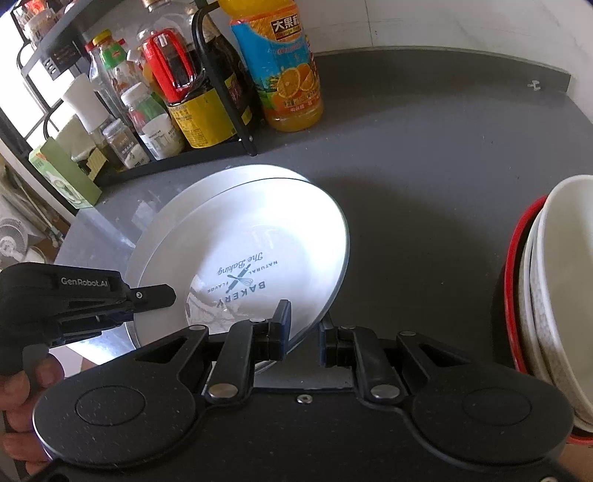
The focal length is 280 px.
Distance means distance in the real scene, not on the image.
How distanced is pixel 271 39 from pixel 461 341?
0.346 metres

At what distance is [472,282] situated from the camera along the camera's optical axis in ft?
0.664

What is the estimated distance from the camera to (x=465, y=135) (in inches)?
11.45

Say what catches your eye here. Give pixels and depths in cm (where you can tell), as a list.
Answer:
- black wire rack (241, 122)
- orange juice bottle (292, 74): 28.5 cm
- green box (62, 174)
- grey table (444, 167): 27.2 cm
- red-rimmed bowl (513, 259)

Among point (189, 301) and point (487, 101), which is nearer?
point (189, 301)

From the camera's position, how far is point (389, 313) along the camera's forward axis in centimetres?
20.9

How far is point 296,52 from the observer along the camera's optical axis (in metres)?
0.265

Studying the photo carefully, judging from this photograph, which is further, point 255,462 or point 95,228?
point 95,228

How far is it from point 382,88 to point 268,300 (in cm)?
38.2

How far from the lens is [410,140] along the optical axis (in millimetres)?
304

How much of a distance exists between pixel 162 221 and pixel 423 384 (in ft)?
0.785

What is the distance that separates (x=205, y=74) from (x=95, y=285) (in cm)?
26.8

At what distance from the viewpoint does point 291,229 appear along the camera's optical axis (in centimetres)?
19.7

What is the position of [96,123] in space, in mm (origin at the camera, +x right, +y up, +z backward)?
(-356, 206, -333)

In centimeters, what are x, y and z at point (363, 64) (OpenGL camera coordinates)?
(10.1, 31.5, -40.0)

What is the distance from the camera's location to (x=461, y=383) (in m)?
0.054

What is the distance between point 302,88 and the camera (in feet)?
1.006

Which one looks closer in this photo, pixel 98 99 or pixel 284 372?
pixel 284 372
